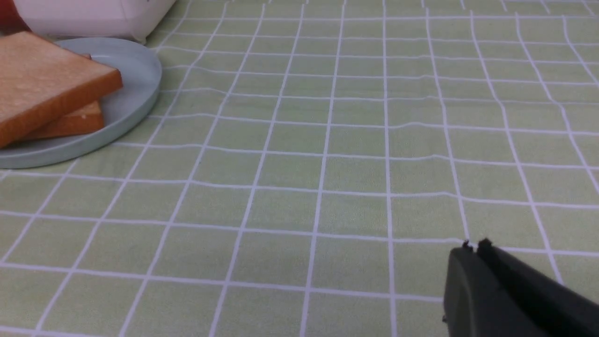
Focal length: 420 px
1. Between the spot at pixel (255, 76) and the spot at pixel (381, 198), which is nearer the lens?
The spot at pixel (381, 198)
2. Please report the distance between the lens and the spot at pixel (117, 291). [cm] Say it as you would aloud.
Twenty-five centimetres
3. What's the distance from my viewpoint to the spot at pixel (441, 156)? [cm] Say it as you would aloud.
Thirty-two centimetres
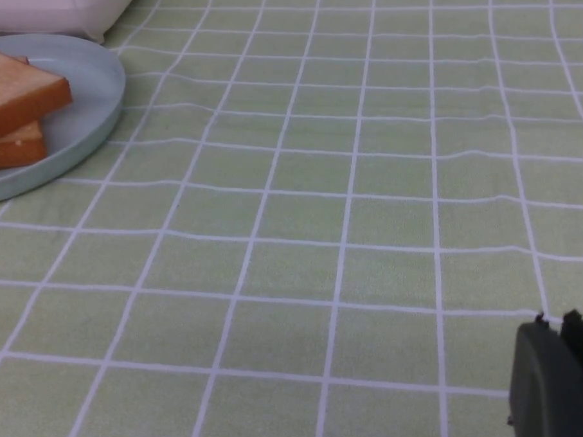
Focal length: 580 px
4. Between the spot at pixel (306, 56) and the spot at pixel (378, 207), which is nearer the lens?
The spot at pixel (378, 207)
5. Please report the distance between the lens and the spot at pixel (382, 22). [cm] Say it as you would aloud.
Forty-eight centimetres
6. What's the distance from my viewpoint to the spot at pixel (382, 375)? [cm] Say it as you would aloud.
Twenty-four centimetres
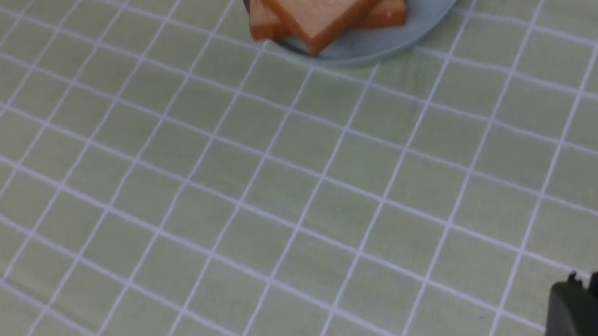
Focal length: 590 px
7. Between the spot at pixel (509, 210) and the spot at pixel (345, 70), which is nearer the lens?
The spot at pixel (509, 210)
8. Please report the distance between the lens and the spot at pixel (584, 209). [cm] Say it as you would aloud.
Thirty-six centimetres
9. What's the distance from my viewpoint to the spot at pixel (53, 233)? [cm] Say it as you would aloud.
Forty-six centimetres
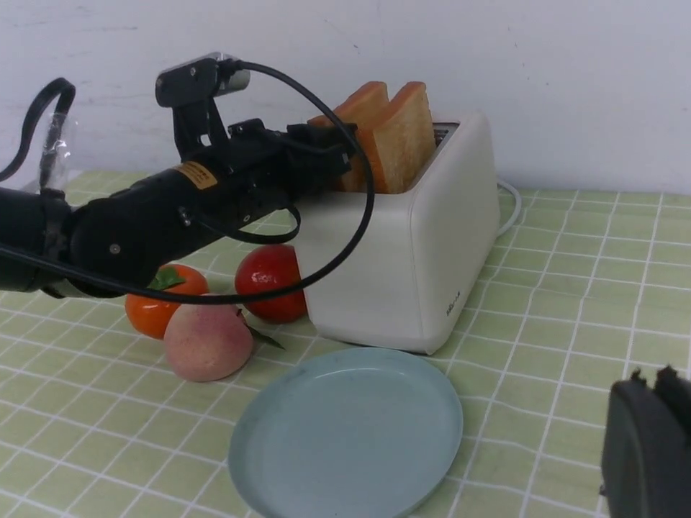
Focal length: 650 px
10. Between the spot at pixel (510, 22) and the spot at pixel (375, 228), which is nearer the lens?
The spot at pixel (375, 228)
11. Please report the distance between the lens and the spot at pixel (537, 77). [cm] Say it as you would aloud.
Seventy-six centimetres
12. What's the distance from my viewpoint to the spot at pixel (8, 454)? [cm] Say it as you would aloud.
Sixty centimetres
